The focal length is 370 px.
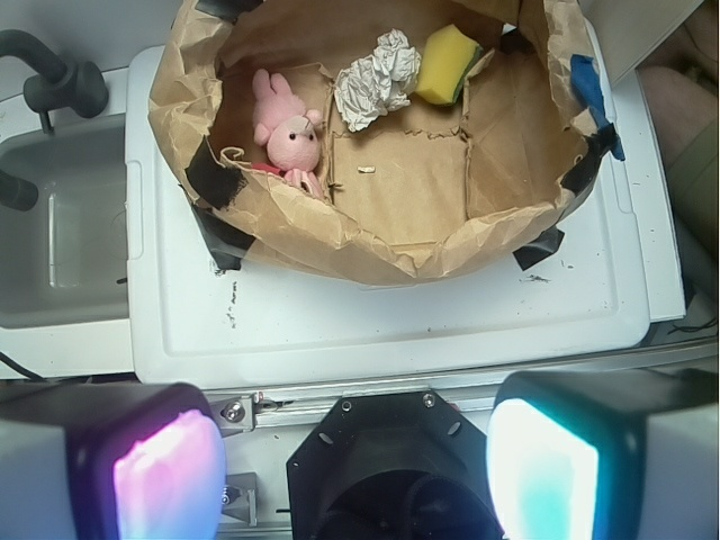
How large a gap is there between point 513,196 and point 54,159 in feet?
1.364

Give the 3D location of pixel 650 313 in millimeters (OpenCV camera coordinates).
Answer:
(245, 30, 277)

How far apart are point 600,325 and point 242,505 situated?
1.013 feet

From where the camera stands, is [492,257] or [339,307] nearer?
[492,257]

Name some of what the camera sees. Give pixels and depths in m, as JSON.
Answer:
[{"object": "crumpled paper wad", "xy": [374, 82], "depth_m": 0.253}, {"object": "paper-lined basket", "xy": [339, 241], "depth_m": 0.168}, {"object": "paper bag", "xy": [282, 215], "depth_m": 0.173}, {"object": "green sponge", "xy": [447, 63], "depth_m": 0.268}]

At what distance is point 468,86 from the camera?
0.908ft

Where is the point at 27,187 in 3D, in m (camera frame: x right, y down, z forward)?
(-0.310, -0.086, 0.339)

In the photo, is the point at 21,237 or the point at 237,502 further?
the point at 21,237

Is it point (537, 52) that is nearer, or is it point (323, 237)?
point (323, 237)

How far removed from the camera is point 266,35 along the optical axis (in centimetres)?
27.9

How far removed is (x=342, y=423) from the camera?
0.878 feet

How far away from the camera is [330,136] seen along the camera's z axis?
290mm

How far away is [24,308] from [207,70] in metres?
0.290

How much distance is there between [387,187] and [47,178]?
335 mm

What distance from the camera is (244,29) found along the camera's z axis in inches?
10.23

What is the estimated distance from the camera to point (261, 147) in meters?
0.288

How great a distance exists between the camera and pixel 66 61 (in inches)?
11.11

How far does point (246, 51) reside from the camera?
286 millimetres
